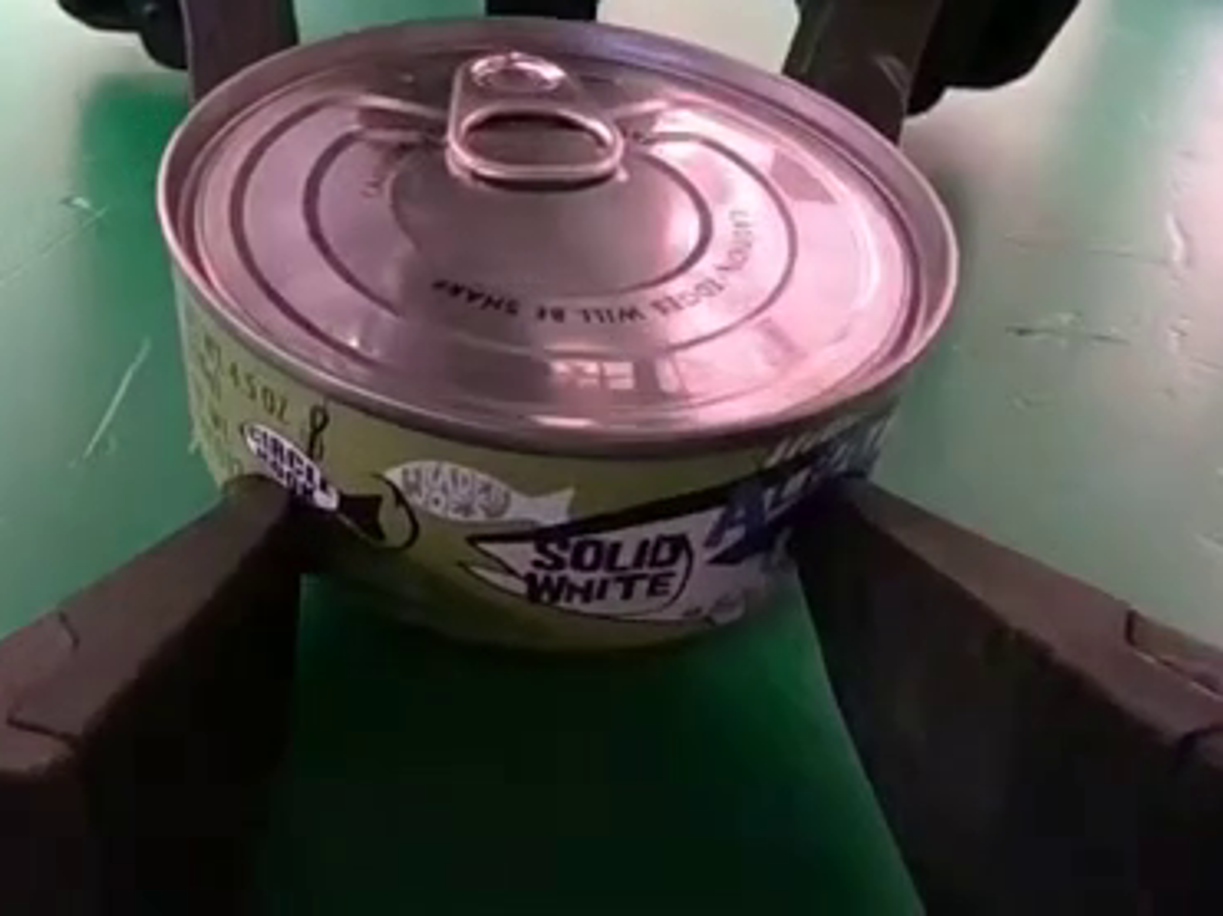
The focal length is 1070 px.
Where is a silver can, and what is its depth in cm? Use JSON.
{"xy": [565, 258], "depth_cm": 10.0}
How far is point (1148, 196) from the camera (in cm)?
19.0
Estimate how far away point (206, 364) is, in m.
0.099
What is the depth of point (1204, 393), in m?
0.146
